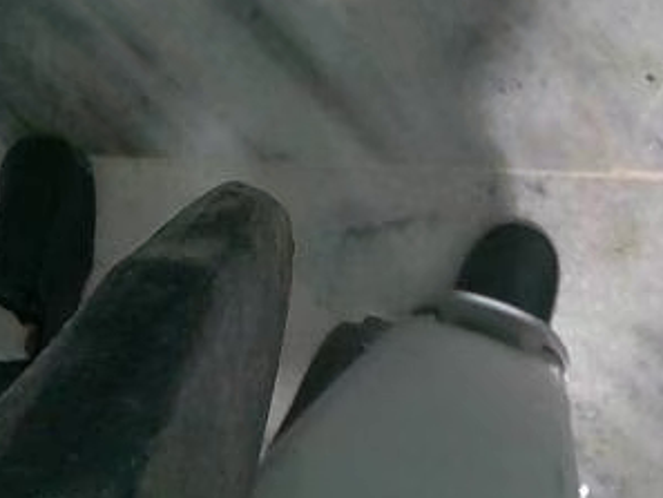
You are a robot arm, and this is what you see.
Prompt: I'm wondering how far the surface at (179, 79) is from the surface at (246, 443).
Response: Roughly 59.5 cm in a straight line.

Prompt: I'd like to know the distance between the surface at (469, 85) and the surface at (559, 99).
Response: I get 6.3 cm.

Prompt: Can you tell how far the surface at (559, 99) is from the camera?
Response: Maybe 60.4 cm.

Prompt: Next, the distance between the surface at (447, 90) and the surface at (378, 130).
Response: Roughly 5.6 cm.

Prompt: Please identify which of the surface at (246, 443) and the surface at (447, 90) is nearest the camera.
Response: The surface at (246, 443), I think.

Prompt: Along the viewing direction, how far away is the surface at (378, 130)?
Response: It's 63.2 cm away.

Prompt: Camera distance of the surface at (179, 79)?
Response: Somewhere near 65.2 cm.

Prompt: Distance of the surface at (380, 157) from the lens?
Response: It's 63.4 cm away.

